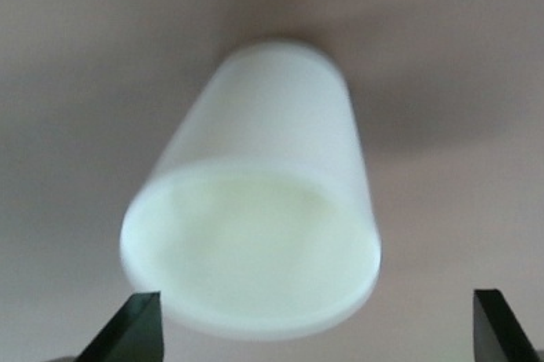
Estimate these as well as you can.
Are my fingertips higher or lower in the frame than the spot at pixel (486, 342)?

Higher.

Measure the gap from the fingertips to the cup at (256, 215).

3.3 centimeters.

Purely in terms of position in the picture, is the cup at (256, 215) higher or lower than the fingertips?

Higher.

